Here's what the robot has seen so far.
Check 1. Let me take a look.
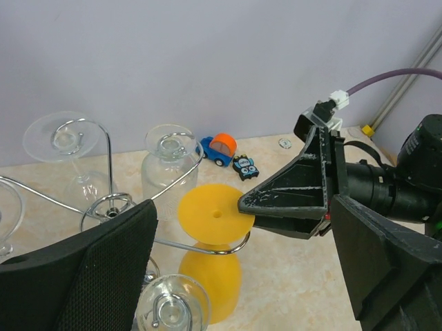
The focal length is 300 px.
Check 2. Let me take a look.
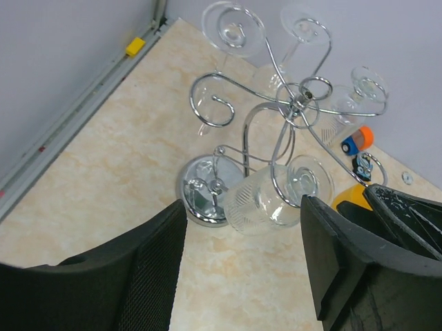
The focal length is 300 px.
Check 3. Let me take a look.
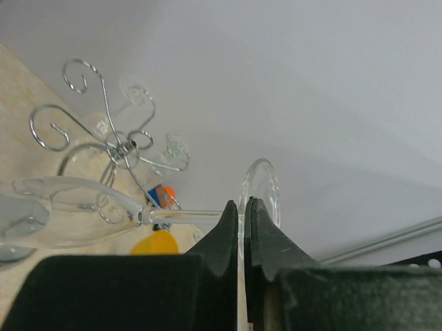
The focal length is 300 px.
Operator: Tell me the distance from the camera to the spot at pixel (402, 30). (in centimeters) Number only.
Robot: 61.7
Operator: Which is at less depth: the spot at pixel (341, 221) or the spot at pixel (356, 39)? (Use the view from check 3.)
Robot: spot at pixel (356, 39)
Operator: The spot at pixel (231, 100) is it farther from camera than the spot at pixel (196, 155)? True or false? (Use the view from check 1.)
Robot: true
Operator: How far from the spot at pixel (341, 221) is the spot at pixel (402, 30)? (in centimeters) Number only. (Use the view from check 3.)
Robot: 62.6
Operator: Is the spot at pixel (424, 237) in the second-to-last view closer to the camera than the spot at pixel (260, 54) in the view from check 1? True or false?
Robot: true
